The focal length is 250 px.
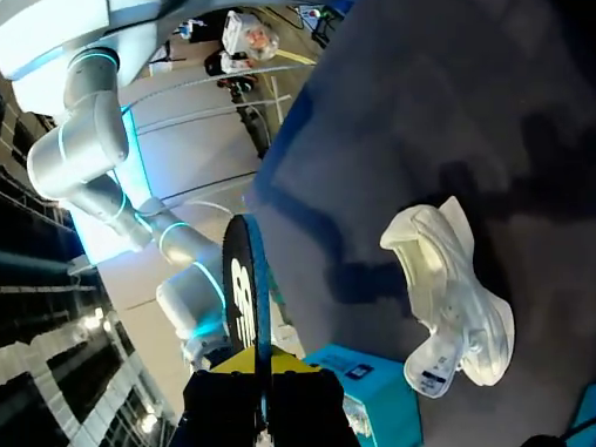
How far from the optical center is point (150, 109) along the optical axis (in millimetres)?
2042

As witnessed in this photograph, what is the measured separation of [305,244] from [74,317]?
6399 millimetres

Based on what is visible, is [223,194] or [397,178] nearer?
[397,178]

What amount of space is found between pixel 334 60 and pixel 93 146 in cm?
43.1

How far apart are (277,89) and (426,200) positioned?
1969mm

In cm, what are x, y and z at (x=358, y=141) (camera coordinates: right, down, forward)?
(11.0, -14.8, 42.2)

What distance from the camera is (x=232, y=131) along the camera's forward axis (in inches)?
95.60

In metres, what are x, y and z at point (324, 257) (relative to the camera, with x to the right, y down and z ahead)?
(0.070, 0.089, 0.649)

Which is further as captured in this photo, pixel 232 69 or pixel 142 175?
pixel 232 69

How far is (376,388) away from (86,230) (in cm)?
186.4

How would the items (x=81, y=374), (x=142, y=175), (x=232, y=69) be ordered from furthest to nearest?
(x=81, y=374) > (x=232, y=69) > (x=142, y=175)

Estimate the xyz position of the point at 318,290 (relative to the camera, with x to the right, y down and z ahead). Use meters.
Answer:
(0.064, 0.200, 0.729)

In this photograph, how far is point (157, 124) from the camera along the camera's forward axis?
2.054m

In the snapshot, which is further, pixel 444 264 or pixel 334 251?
pixel 334 251

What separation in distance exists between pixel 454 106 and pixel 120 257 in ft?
7.372

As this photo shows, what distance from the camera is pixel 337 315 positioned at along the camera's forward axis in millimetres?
668

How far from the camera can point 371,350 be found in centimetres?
55.6

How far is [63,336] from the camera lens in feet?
10.291

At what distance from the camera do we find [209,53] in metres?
2.189

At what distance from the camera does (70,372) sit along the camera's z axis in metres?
2.837

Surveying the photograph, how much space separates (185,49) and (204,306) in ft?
9.378

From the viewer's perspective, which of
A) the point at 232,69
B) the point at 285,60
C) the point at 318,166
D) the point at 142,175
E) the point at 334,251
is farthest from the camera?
the point at 232,69

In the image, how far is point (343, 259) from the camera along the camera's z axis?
1.892 feet
